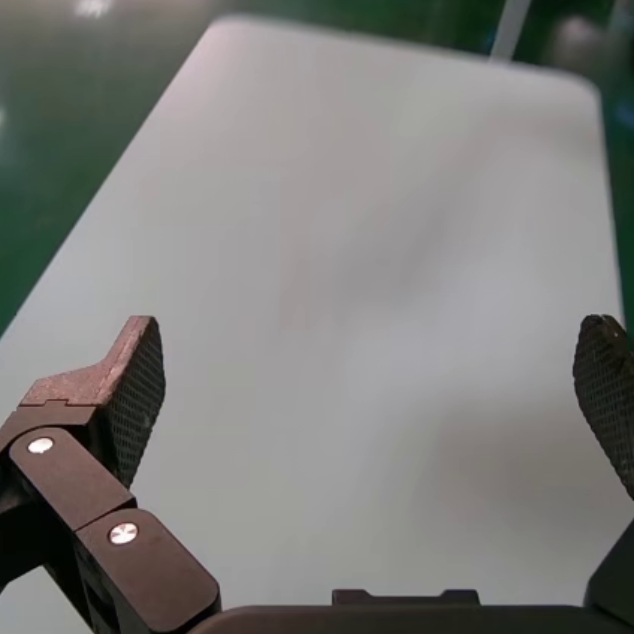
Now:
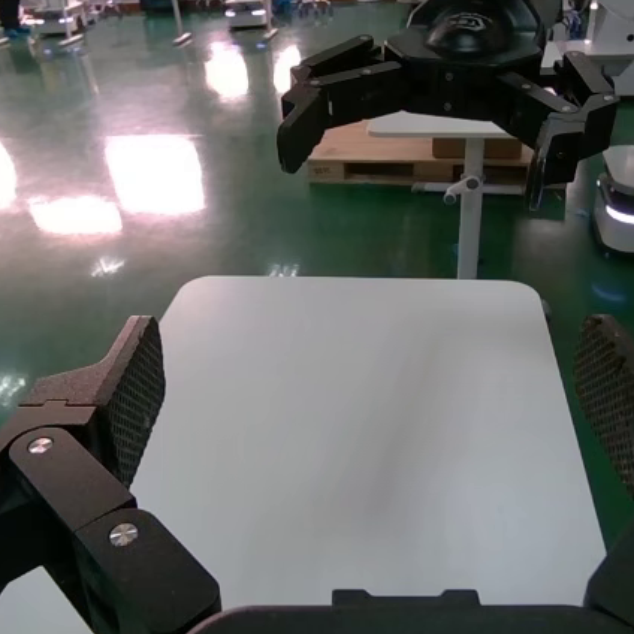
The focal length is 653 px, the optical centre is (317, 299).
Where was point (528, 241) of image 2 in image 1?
[564, 45]
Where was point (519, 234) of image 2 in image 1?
[556, 35]
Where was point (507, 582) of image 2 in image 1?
[528, 378]
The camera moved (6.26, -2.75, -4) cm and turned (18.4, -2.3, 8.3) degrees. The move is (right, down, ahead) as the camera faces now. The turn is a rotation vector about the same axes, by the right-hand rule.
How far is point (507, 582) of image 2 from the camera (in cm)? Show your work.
In image 1: (528, 378)
Lens distortion: small
With the camera's turn undone = (528, 378) rotated by (-18.4, 2.3, -8.3) degrees = (604, 571)
Disparity in x = 604 - 507 = 97 px
Pixels from centre = 604 - 317 = 287 px
Depth = (focal length * move right - pixels from centre * move ahead) / disparity = (653 * 6.26 - 287 * (-4)) / 97 = (4087.78 - (-1148)) / 97 = 5235.78 / 97 = 54.0 cm
